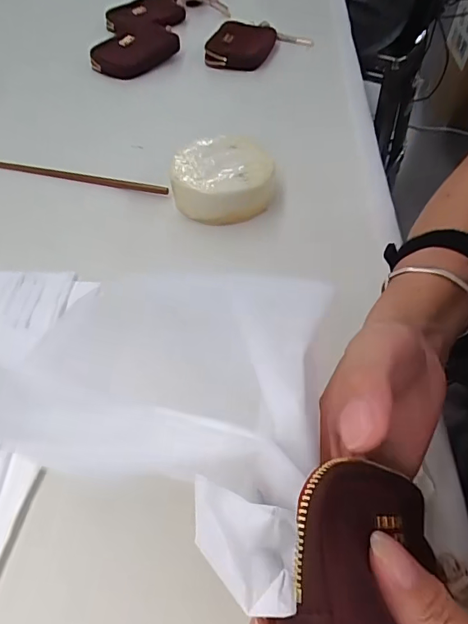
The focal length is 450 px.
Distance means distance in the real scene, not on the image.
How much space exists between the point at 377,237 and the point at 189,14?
2.013 ft

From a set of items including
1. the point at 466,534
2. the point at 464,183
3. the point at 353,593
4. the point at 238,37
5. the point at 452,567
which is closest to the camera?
the point at 353,593

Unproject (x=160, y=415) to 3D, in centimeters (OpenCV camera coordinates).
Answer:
(-2.7, 3.8, 16.5)

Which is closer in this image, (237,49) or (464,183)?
(464,183)

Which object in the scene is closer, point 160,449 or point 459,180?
point 160,449

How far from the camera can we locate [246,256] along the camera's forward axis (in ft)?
1.40

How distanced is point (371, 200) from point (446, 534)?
10.96 inches

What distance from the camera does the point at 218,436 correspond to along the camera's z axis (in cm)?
15.8

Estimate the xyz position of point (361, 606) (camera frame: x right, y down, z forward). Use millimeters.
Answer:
(40, 93, 141)

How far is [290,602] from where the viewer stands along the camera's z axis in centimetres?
13.5

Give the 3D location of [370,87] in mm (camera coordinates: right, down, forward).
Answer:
(476, -780, 1562)

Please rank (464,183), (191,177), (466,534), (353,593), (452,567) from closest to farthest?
(353,593) → (452,567) → (466,534) → (464,183) → (191,177)

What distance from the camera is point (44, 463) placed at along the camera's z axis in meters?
0.15

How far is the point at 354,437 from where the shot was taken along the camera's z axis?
0.14 meters

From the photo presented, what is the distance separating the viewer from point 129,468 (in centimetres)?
15.4

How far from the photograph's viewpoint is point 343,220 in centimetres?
40.7

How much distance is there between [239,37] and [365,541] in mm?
730

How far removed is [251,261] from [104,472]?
0.30m

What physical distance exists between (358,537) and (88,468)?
96mm

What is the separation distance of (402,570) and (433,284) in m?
0.16

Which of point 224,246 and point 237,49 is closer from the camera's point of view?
point 224,246

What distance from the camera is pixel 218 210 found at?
402mm

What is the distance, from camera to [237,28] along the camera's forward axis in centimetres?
68.7
